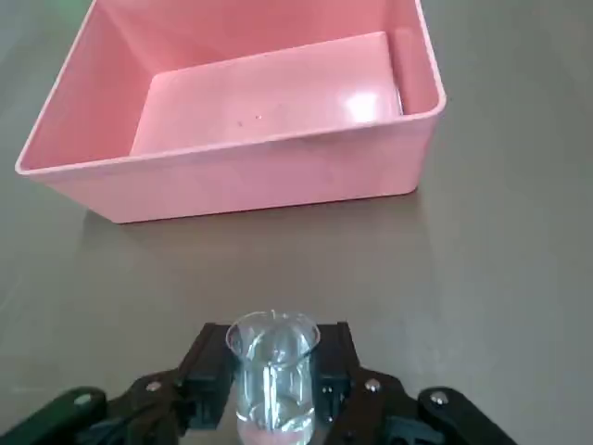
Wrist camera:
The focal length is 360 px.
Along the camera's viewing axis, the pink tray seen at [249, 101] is 40.4cm out.
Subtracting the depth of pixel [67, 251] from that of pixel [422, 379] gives -11.8cm.
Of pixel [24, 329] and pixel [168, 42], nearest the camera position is pixel [24, 329].
